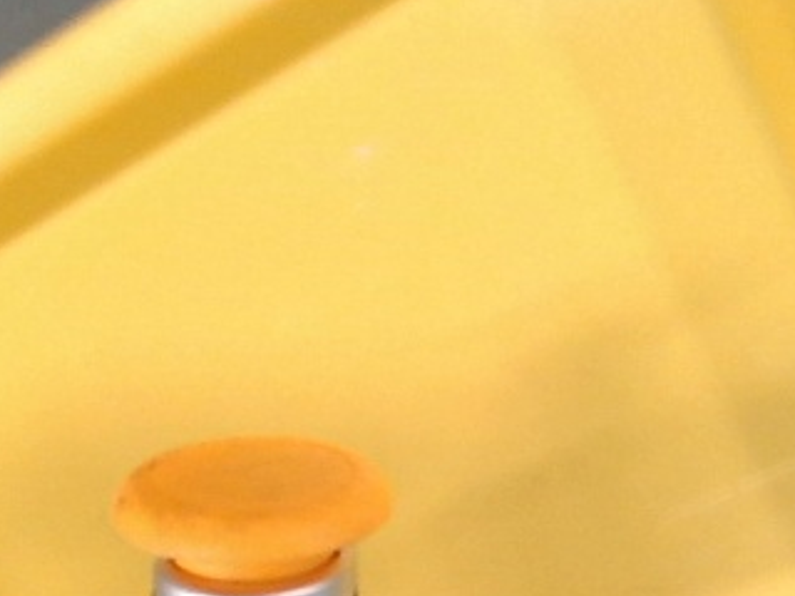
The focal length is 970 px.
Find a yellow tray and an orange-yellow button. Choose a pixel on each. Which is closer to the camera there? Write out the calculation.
Yellow tray: pixel (540, 165), depth: about 19.9 cm
Orange-yellow button: pixel (237, 510), depth: about 12.8 cm
Compare the depths: 12.8 < 19.9
Answer: orange-yellow button
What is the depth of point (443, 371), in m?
0.214
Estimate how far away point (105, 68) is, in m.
0.174
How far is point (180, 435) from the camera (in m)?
0.222
